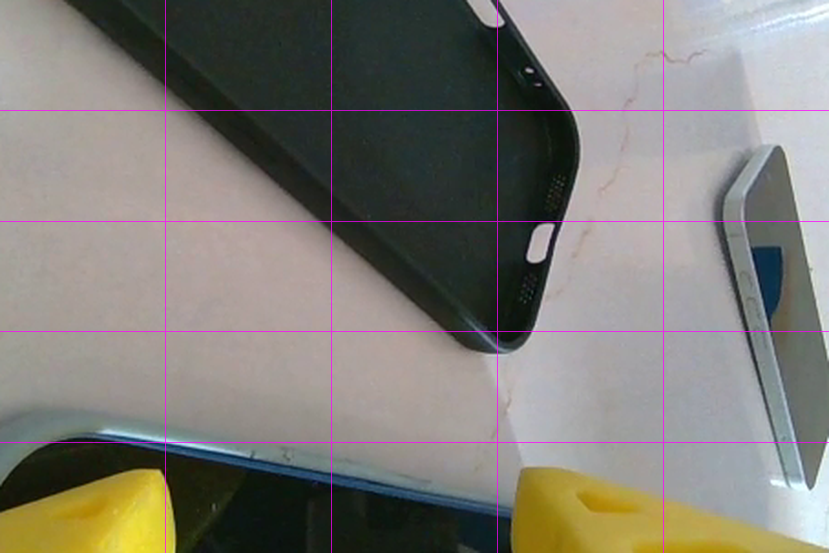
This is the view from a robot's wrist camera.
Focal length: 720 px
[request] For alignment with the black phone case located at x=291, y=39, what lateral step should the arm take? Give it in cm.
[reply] Left 0.9 cm.
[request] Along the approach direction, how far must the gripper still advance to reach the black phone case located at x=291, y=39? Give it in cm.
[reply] 6.8 cm.
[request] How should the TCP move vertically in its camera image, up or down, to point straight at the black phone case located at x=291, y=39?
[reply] Up.
